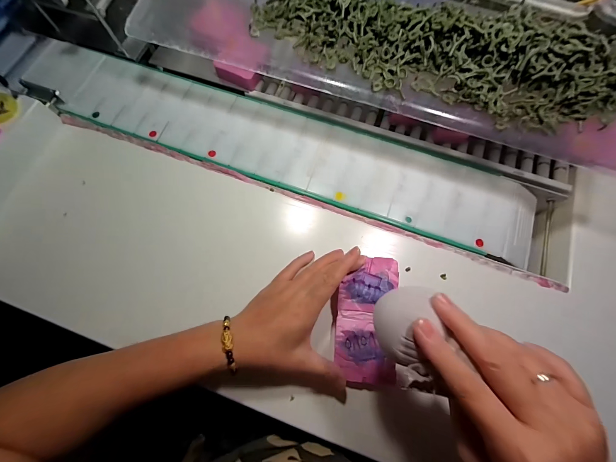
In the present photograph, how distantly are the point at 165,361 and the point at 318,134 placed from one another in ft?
1.089

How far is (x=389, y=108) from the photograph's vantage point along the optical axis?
12.31 inches

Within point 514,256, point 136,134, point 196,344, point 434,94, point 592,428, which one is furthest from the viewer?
point 136,134

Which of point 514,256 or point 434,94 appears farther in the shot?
point 514,256

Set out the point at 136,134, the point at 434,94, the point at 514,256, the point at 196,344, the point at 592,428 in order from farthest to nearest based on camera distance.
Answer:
the point at 136,134
the point at 514,256
the point at 434,94
the point at 196,344
the point at 592,428

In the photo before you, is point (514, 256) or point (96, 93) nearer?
point (514, 256)

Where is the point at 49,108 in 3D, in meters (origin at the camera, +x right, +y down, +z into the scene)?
(-0.372, -0.176, 0.392)

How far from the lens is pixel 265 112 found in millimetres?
408

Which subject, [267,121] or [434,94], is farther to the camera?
[267,121]

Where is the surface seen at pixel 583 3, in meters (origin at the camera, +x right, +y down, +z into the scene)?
(0.312, -0.258, 0.310)

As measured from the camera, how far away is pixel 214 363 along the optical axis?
0.261 meters

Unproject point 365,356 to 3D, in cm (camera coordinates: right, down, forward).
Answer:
(6.5, 14.1, 30.5)

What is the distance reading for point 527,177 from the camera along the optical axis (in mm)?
387

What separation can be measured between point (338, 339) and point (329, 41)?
34.3cm

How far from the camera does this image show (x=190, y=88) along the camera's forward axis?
0.421 meters

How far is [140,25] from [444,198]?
0.449 meters

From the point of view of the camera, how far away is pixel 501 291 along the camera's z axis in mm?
356

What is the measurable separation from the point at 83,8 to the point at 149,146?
0.202 metres

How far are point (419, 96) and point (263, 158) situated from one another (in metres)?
0.209

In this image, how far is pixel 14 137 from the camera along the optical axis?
365mm

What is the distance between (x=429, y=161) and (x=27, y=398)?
0.493 m

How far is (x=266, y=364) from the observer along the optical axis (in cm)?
25.9

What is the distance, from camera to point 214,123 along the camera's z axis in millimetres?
401
